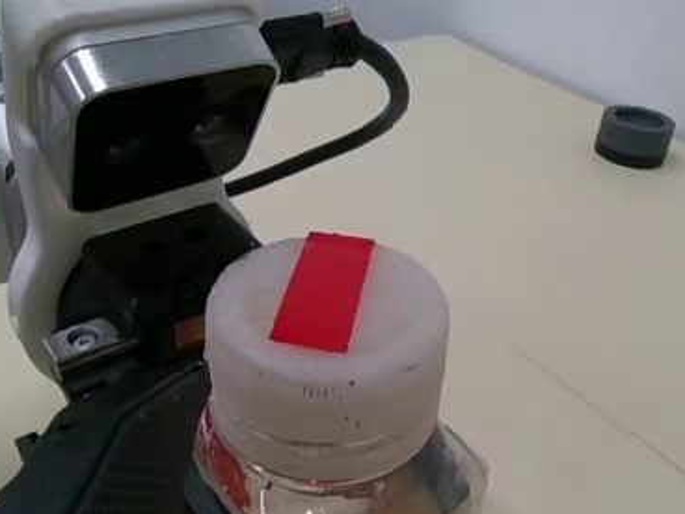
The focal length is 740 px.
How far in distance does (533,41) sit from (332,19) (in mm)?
727

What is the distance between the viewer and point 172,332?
6.68 inches

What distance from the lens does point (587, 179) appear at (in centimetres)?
61.7

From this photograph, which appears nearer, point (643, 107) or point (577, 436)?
point (577, 436)

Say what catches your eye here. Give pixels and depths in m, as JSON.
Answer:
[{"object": "cap", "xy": [328, 347], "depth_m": 0.116}]

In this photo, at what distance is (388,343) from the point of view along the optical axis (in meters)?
0.117

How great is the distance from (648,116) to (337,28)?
58.5 cm

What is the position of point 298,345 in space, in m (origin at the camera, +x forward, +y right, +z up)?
(0.116, -0.007, -0.014)

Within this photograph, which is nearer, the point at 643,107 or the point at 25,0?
the point at 25,0

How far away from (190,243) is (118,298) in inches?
0.92

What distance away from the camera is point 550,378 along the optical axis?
0.386 meters

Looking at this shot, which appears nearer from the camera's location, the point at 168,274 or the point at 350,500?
the point at 350,500

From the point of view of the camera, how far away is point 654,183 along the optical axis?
62.3 centimetres

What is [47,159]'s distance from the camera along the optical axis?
15.5 cm

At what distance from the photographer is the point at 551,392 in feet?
1.236

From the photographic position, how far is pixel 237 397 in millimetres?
119

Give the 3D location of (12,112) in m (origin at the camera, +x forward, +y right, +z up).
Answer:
(0.154, -0.067, 0.029)
